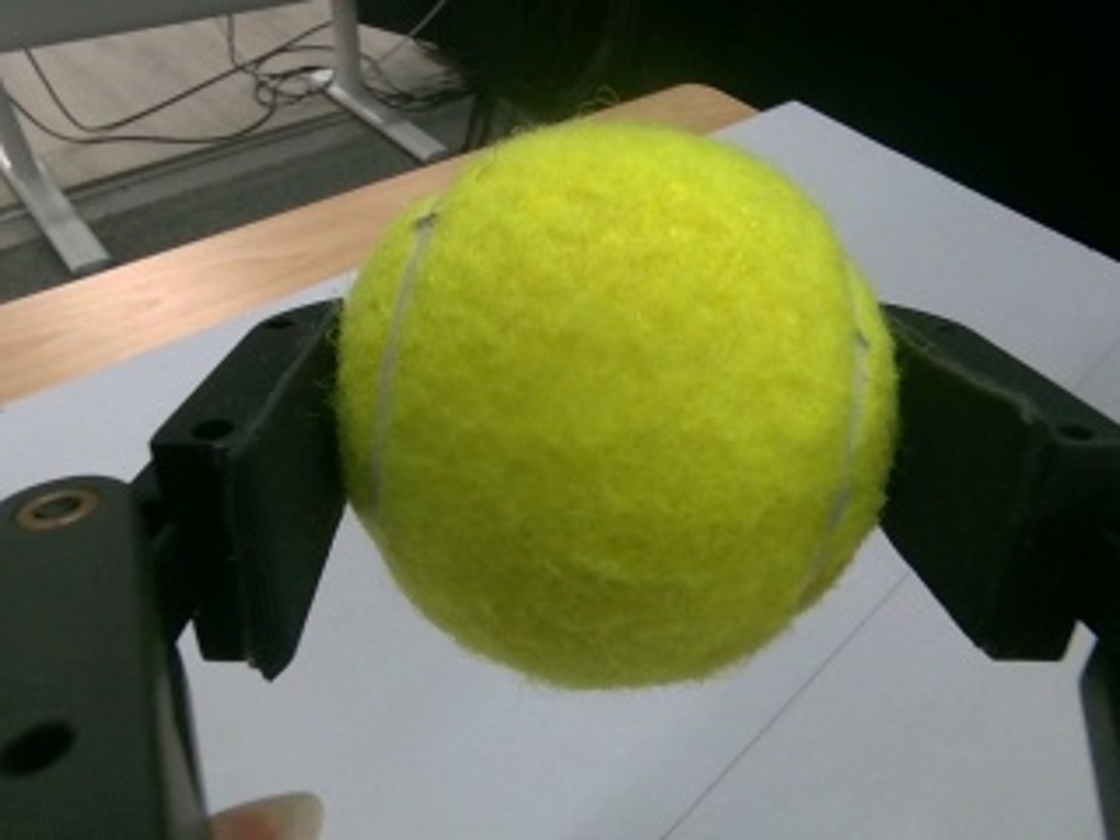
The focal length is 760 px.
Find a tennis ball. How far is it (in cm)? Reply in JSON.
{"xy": [617, 348], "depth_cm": 5.9}
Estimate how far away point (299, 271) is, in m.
0.445
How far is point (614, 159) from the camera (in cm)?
6.6
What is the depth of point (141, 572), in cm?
6.4
